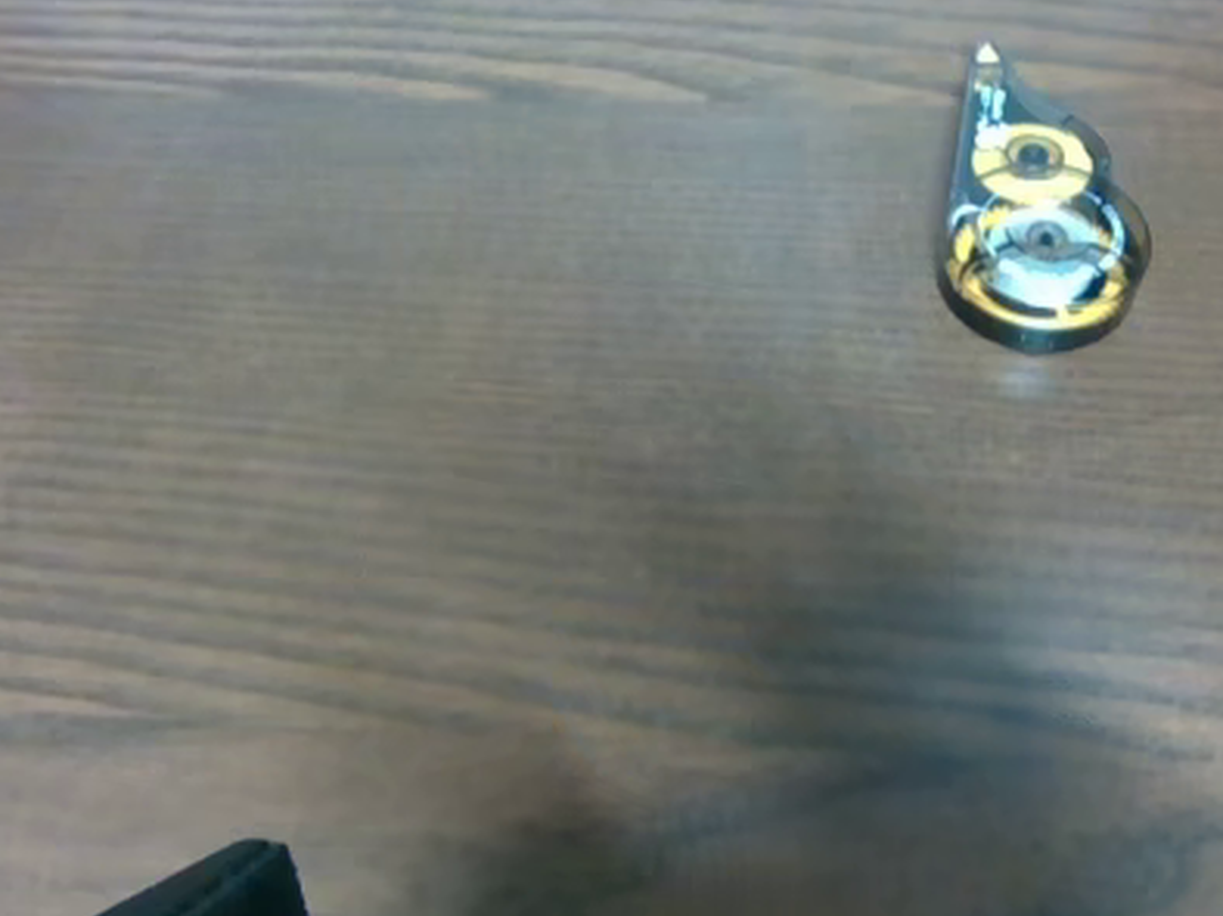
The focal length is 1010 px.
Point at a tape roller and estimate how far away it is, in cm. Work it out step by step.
Position in the image: (1044, 256)
Edges: (952, 188), (1142, 221)
Apparent span = sqrt((1142 - 952)**2 + (221 - 188)**2) = 193 px
Actual span ~ 4.4 cm
Depth = focal length * actual span / apparent span = 1010 * 4.4 / 193 = 23.0 cm
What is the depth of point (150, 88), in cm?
28.3
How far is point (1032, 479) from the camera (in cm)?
21.3
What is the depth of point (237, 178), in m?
0.264
